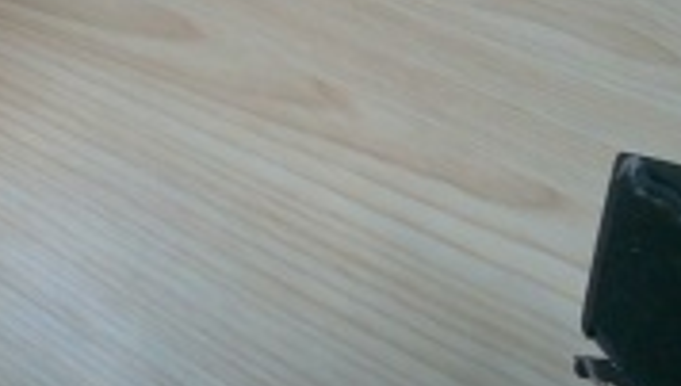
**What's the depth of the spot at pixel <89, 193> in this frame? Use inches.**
approx. 6.1 in

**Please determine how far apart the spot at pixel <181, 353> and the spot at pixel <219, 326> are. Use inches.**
approx. 0.3 in

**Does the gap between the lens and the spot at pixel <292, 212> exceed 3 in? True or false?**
true

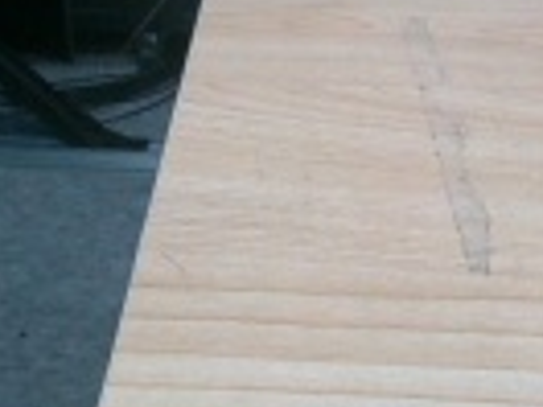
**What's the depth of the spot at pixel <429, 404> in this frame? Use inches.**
approx. 6.9 in

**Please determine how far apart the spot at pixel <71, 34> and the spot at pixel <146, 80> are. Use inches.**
approx. 5.2 in

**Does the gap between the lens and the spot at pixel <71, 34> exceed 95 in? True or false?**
false

